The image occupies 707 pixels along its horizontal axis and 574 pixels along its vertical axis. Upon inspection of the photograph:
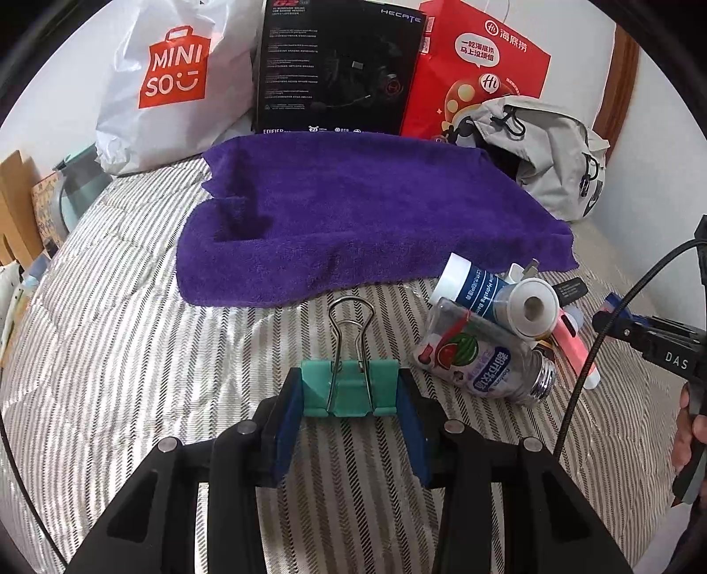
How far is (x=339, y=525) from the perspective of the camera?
0.088 meters

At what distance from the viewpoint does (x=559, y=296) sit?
0.608 feet

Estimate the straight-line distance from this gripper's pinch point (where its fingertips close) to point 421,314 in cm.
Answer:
6.5

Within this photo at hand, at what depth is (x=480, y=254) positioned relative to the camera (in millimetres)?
178

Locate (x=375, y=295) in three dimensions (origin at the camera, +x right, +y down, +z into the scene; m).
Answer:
(0.016, -0.007, 0.170)

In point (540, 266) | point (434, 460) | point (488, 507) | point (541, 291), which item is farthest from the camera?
point (540, 266)

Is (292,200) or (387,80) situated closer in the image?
(292,200)

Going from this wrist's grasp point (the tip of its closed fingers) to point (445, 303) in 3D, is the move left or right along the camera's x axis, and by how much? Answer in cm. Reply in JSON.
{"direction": "right", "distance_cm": 4.5}

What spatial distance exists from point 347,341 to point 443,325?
0.053 metres

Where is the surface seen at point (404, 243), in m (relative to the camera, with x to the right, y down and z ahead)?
(0.032, -0.037, 0.155)

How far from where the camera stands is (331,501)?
0.310ft

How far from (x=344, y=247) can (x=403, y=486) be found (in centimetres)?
12.5

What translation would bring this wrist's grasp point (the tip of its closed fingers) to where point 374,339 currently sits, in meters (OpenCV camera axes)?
(0.014, -0.016, 0.020)

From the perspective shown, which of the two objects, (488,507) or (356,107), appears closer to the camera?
(488,507)

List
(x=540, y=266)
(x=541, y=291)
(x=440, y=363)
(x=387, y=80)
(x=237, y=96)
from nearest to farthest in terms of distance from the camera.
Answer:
(x=541, y=291), (x=440, y=363), (x=540, y=266), (x=237, y=96), (x=387, y=80)

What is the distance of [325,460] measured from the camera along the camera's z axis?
10.7 centimetres

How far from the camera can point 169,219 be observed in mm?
199

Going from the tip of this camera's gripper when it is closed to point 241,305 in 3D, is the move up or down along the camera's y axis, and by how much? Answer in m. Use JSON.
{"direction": "up", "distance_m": 0.036}

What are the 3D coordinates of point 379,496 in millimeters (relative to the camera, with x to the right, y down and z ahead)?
(13, 84, 98)

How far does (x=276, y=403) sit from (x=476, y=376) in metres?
0.096

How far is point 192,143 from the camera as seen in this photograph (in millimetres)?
254

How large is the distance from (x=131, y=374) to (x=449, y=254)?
8.29 inches

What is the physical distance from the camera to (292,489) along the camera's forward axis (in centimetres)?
9.6

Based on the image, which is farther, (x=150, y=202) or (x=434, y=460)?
(x=150, y=202)

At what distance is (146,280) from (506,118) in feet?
1.414

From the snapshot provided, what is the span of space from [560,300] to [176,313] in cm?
29.2

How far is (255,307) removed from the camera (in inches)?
6.01
